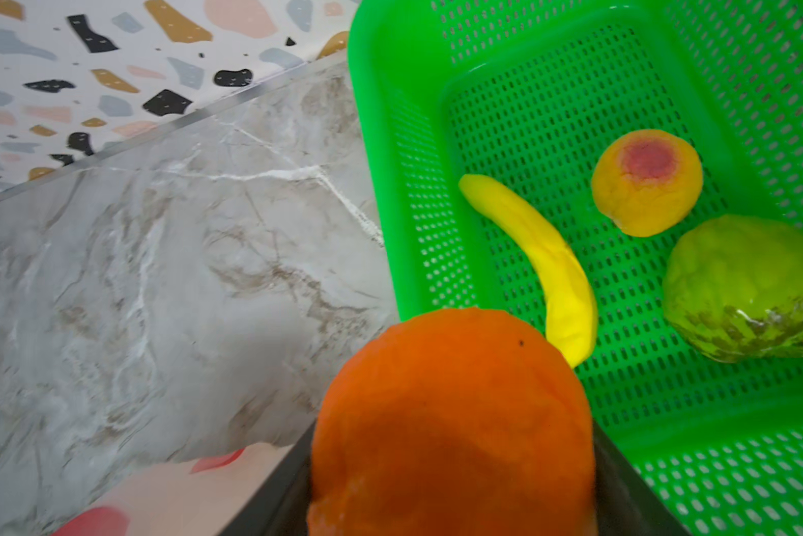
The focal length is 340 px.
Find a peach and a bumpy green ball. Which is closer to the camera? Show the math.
Peach: pixel (648, 177), depth ≈ 19.9 cm
Bumpy green ball: pixel (756, 298), depth ≈ 16.2 cm
Comparison: 16.2 < 19.9
Closer: bumpy green ball
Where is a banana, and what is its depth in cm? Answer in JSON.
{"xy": [570, 298], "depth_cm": 21.8}
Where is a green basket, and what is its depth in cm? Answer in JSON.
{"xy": [536, 42], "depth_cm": 30.4}
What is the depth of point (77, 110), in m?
0.416
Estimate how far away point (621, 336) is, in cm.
23.6
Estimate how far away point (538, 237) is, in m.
0.232
